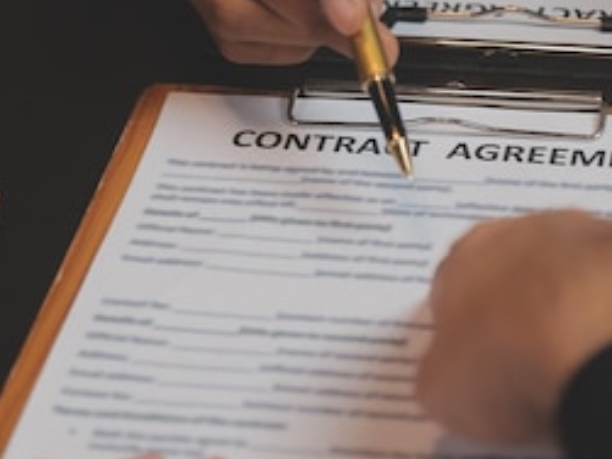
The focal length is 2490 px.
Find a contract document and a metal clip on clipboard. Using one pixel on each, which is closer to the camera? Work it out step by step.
Contract document: at (323, 382), depth ≈ 75.7 cm
Metal clip on clipboard: at (454, 111), depth ≈ 85.5 cm
Compare the depths: 75.7 < 85.5
Answer: contract document
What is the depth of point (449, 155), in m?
0.835
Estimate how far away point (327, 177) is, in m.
0.832
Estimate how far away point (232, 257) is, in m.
0.803
